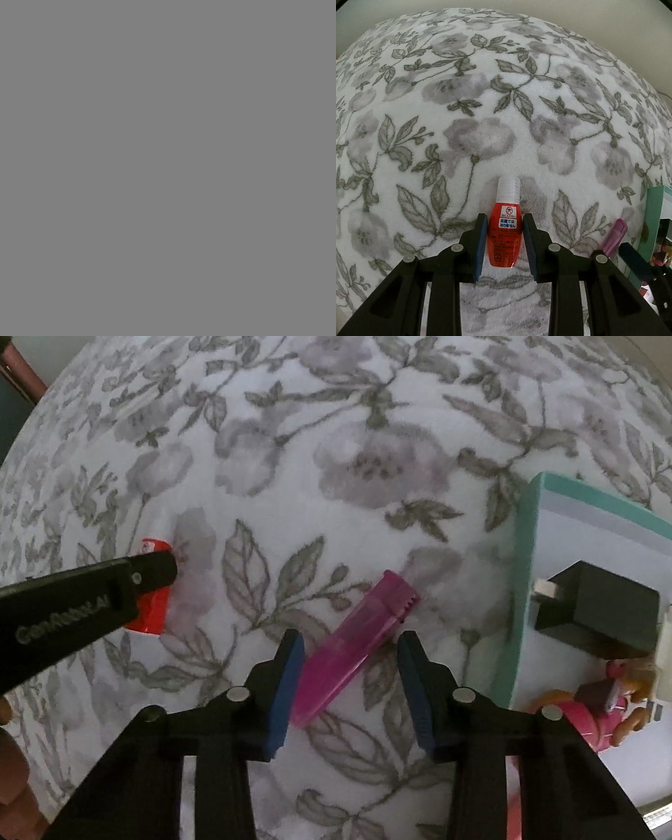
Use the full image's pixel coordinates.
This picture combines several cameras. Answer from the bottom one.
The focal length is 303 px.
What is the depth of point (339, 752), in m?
0.12
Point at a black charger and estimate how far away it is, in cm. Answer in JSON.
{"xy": [592, 605], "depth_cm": 8.7}
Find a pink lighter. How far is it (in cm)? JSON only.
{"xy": [356, 644], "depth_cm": 12.5}
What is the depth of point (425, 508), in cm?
14.7
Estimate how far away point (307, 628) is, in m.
0.14
